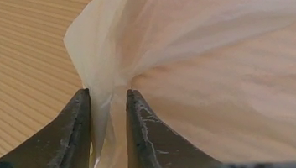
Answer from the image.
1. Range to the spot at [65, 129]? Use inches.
3.9 inches
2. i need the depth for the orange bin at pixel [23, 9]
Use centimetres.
20.8 centimetres
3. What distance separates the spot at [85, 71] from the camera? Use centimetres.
16.7 centimetres
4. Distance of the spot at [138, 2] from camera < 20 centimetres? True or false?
True
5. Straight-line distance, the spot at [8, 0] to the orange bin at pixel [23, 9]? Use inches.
0.7 inches
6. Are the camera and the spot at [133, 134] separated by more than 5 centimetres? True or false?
True
